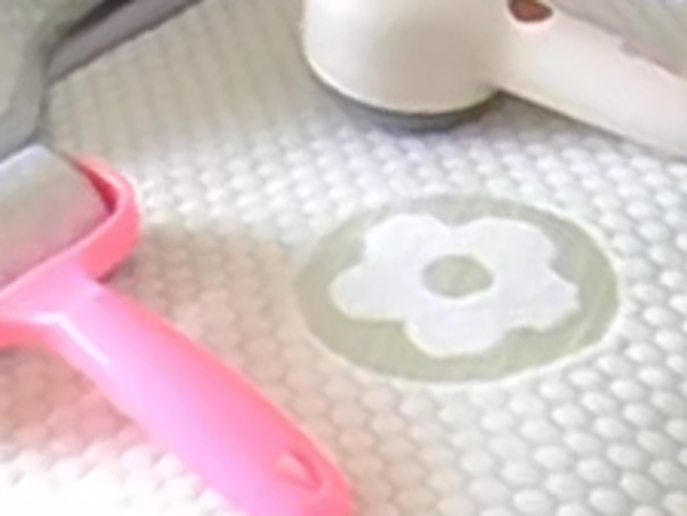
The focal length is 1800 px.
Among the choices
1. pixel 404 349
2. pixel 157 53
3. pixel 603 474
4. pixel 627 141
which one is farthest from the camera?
pixel 157 53

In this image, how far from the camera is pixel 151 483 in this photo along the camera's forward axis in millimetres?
531

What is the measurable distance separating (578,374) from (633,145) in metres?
0.123

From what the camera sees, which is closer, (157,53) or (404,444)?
(404,444)

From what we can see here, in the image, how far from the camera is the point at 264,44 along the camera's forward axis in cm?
75.3

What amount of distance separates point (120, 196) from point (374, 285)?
0.091 meters

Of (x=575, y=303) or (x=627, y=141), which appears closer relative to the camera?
(x=575, y=303)

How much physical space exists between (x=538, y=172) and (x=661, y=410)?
5.19 inches

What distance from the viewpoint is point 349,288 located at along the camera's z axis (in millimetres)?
599

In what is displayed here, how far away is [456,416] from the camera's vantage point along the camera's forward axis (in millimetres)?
542

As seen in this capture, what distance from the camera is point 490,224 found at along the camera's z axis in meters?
0.614

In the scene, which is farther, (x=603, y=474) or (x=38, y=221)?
(x=38, y=221)

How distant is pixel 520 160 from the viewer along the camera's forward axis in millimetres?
649

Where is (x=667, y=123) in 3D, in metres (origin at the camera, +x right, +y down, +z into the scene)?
(0.115, -0.048, 0.637)

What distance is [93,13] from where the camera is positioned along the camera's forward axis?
2.558 ft

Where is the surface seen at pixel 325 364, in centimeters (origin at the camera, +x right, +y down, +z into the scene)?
(-0.6, 3.4, 56.7)

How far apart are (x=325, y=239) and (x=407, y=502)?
0.134m

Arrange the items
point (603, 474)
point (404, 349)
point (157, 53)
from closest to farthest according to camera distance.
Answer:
1. point (603, 474)
2. point (404, 349)
3. point (157, 53)

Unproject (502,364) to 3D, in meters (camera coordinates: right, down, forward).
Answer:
(0.049, 0.033, 0.559)

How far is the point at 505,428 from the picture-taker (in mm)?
534

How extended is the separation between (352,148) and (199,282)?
3.48 inches

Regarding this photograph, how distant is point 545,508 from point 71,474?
0.142 metres

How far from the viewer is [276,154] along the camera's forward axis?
0.677 metres
